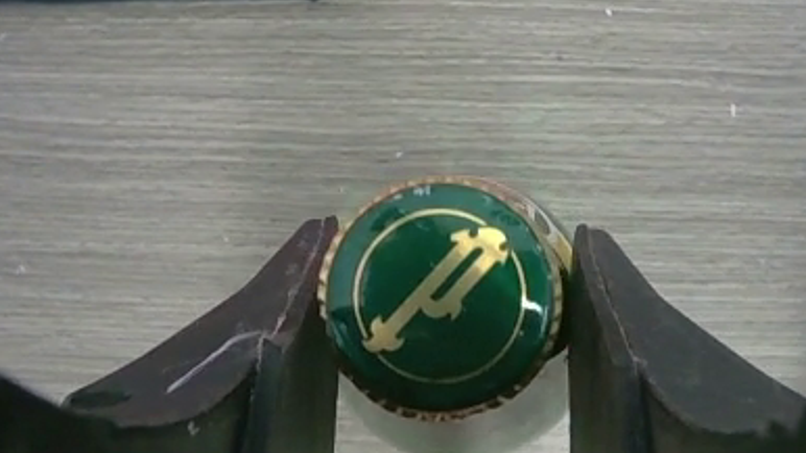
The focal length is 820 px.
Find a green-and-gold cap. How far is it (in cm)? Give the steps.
Pixel: (443, 276)
Endpoints: (410, 185), (480, 408)
Apparent size = √((480 - 410)² + (408 - 185)²) = 234 px
True size ≈ 3.4 cm
Distance from the camera = focal length × true size / apparent size = 820 × 3.4 / 234 = 11.9 cm
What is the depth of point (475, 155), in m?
0.28
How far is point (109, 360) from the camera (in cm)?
26.9
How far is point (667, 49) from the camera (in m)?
0.29
